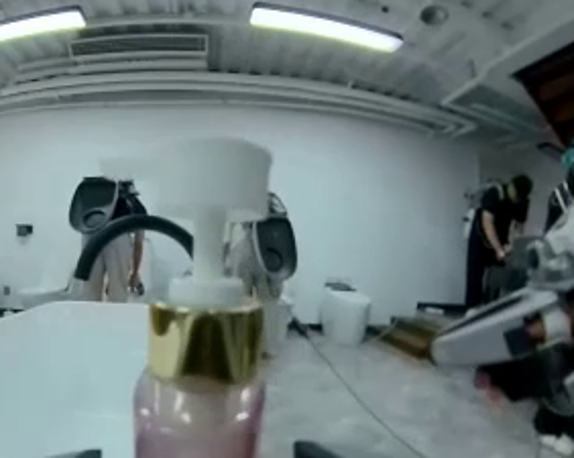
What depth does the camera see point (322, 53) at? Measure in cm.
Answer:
300.8 cm or so.
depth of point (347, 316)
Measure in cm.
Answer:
Around 288.4 cm.
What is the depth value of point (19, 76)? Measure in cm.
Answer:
Roughly 220.0 cm.
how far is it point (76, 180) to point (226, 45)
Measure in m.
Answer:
1.959 m or so.
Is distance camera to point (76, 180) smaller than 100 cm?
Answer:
No
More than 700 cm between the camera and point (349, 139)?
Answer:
No
